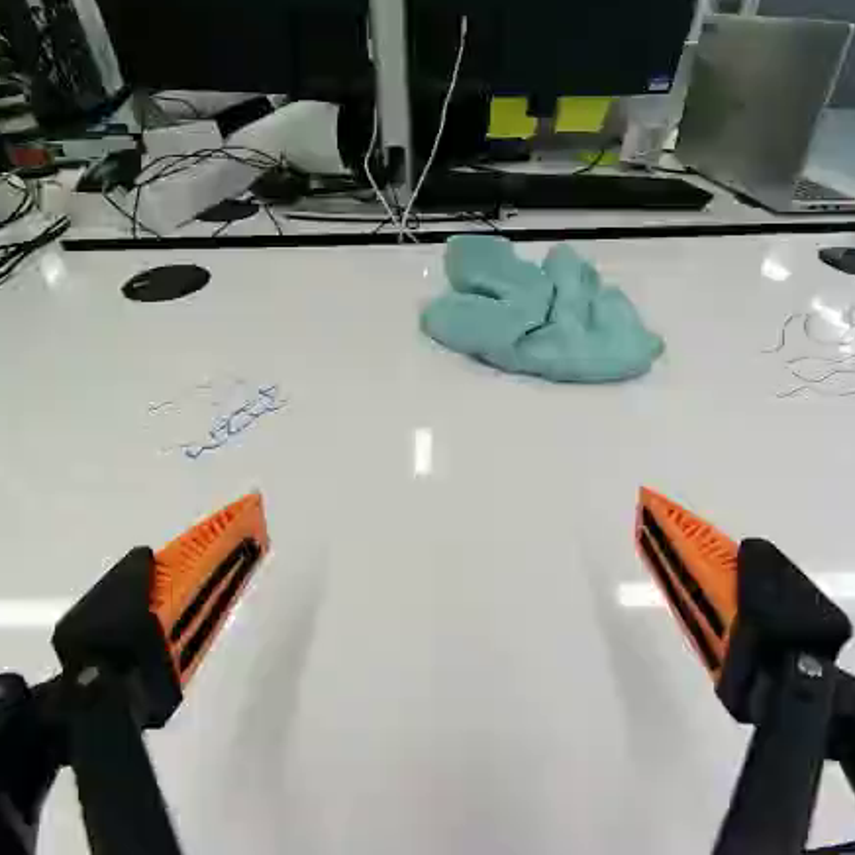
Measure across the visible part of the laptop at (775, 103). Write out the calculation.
Real size ≈ 24.9 cm
Edges: (775, 18), (775, 210)
Apparent size = 210 − 18 = 192 px
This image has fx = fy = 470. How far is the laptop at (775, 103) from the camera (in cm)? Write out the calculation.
Depth = focal length × real size ÷ apparent size = 470 × 24.9 ÷ 192 = 61.0 cm
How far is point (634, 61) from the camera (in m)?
0.642
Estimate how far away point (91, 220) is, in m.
0.620
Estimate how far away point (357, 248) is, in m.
0.596
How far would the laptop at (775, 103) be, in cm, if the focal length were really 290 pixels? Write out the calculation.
Depth = focal length × real size ÷ apparent size = 290 × 24.9 ÷ 192 = 37.6 cm
